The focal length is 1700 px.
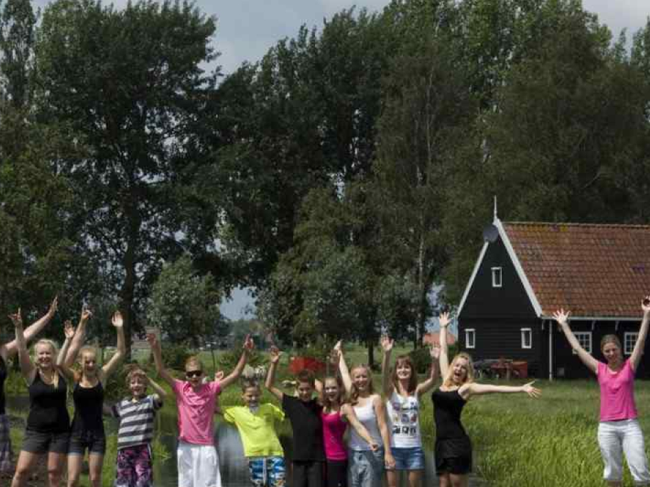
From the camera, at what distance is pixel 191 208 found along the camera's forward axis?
7536cm

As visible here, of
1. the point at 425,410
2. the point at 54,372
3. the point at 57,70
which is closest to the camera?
the point at 54,372

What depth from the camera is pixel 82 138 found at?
73.9 metres

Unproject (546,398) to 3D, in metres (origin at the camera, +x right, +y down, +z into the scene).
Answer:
(5.72, 4.01, 43.81)

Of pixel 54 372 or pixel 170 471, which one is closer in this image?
pixel 54 372

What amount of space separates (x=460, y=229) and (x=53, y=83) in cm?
1998

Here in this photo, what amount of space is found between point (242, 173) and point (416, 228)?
8.37 m

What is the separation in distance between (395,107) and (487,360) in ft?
57.5

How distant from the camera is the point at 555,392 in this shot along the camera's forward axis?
159 ft

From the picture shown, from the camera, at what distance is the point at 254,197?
77.8 metres

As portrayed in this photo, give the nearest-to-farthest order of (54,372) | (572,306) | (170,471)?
(54,372) < (170,471) < (572,306)

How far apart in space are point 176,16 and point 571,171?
2011 centimetres

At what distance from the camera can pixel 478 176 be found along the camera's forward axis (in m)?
69.3

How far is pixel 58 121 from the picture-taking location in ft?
246

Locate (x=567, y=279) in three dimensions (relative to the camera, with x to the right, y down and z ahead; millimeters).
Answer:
(8723, 1294, 60980)

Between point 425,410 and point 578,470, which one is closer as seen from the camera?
point 578,470

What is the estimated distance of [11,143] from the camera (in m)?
66.8

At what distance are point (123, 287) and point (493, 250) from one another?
68.1 ft

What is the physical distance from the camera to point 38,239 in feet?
201

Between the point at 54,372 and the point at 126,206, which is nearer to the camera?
the point at 54,372

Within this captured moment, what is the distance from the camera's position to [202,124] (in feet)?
255

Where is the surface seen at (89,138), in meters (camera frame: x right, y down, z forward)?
(-10.67, -4.74, 76.93)

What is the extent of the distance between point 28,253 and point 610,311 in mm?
20868
